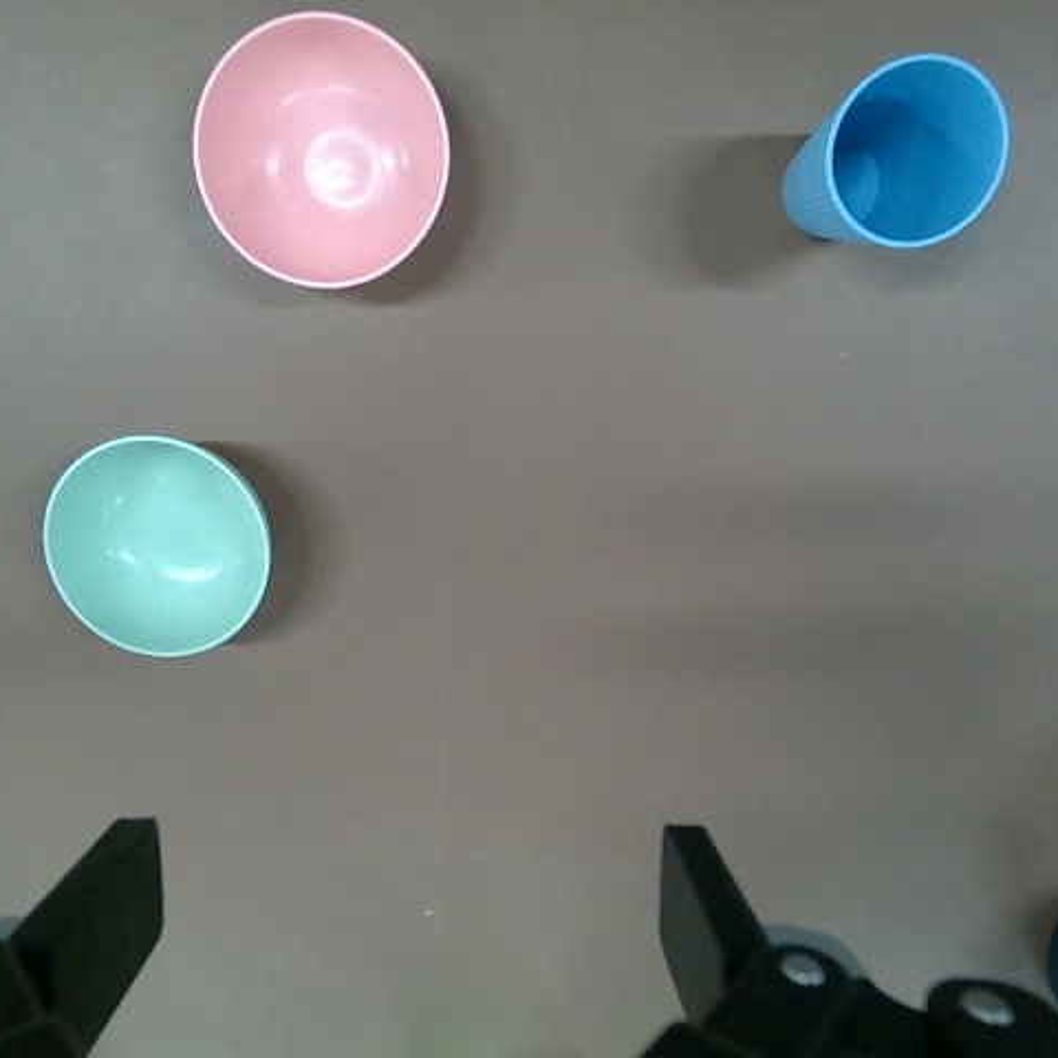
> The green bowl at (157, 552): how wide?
Roughly 13.0 cm.
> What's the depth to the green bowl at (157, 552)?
Roughly 54.4 cm.
